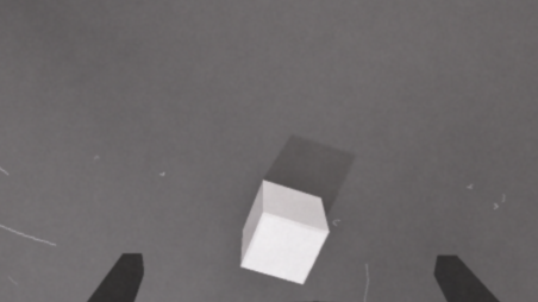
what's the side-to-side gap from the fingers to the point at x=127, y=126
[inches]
Left: 3.1 in
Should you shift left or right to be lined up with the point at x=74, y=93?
Left
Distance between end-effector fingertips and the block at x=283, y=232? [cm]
~6.4 cm
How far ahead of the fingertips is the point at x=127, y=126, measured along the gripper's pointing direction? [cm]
~9.1 cm
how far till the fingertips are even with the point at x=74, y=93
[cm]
~9.1 cm
